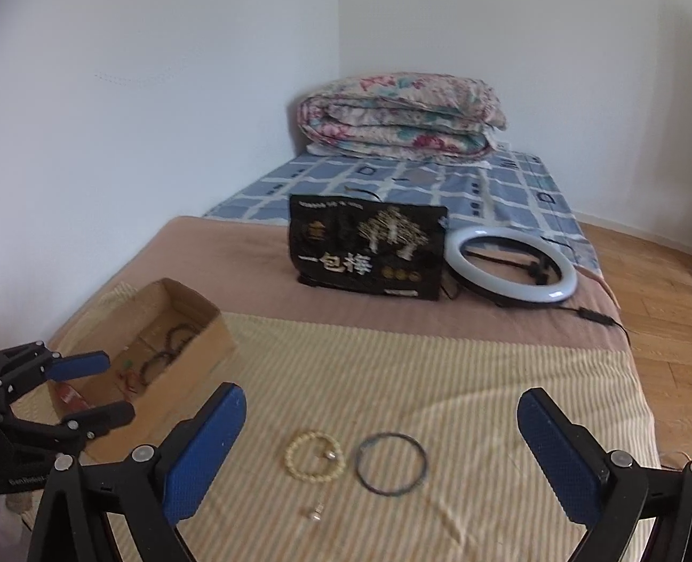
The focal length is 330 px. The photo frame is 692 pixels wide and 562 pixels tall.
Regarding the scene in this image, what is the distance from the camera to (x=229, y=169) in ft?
3.029

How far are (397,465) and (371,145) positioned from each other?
1.089m

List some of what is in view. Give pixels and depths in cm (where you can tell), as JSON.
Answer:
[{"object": "cream bead bracelet", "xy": [315, 456]}, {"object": "folded floral quilt", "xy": [400, 114], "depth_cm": 104.2}, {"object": "white ring light", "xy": [510, 261]}, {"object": "striped cloth", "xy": [430, 378], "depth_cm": 36.7}, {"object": "thin dark bangle", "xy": [391, 464]}, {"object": "black snack bag", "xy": [368, 253], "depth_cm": 47.8}]

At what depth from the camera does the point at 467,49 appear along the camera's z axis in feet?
3.824

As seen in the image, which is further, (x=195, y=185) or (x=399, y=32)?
(x=399, y=32)

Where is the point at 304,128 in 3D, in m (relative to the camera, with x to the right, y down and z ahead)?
(-0.167, -0.576, 1.143)

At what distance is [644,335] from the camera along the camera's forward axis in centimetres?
76.4

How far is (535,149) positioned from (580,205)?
400mm

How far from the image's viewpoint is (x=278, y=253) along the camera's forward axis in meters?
0.617

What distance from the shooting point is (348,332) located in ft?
1.429

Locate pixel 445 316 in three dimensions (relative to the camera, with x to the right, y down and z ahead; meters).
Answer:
(0.143, 0.051, 0.458)

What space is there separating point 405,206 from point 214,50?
0.769 metres

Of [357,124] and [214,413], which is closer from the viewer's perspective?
[214,413]

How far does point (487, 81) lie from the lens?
48.21 inches

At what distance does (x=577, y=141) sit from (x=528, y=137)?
25.9 centimetres

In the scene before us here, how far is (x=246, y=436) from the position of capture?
31.9 centimetres

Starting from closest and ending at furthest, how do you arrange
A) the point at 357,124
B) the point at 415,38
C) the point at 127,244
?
the point at 127,244 → the point at 357,124 → the point at 415,38

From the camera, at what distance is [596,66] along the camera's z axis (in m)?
0.943
